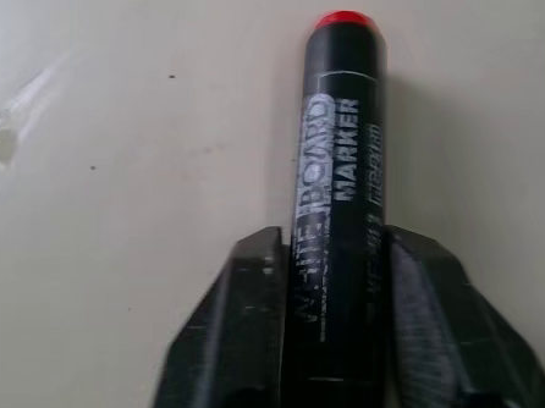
For this image, determine the depth of the point at 363,22. Tell me briefly.

Depth: 4.2 inches.

how far away is the point at 384,155 from the camera in this shot
Tell me briefly.

3.8 inches from the camera.

Nearer to camera: the point at 439,378, or the point at 136,53? Tell me briefly.

I'd say the point at 439,378.

Work out how far the point at 194,143 is from the camera's viewpoint. Tell me briefly.

About 4.4 inches.

Could you estimate how far the point at 391,192 is from the camera? Tell me briefly.

Its depth is about 4.1 inches.

Please give distance of the point at 439,378 from the point at 384,155. Tell me briefly.

Close to 1.9 inches.

